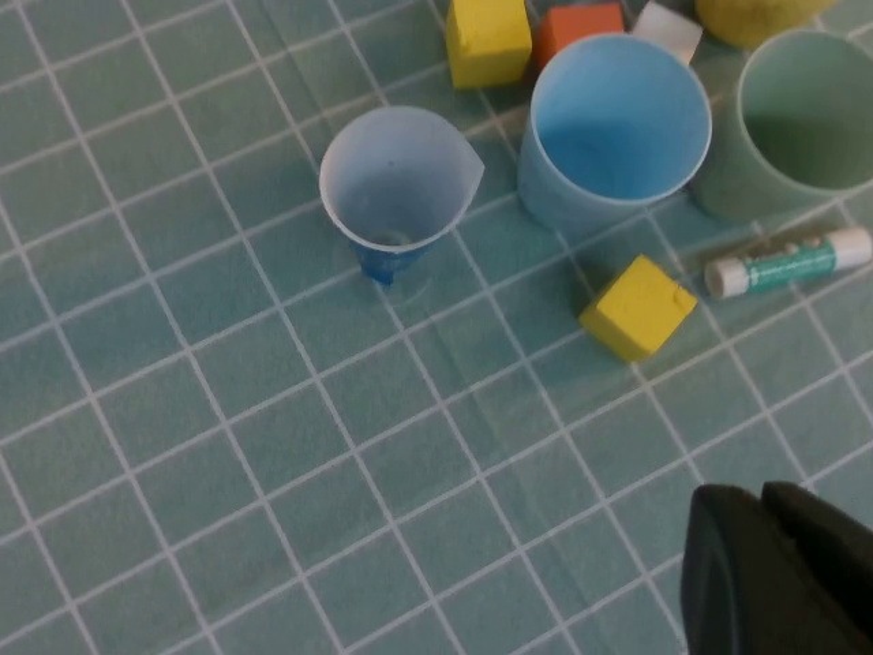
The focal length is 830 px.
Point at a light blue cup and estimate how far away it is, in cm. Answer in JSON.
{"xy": [621, 130], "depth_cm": 40.0}
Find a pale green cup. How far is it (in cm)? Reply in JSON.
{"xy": [805, 123], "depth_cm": 41.0}
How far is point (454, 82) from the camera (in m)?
0.427
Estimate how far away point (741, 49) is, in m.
0.453
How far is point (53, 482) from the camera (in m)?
0.381
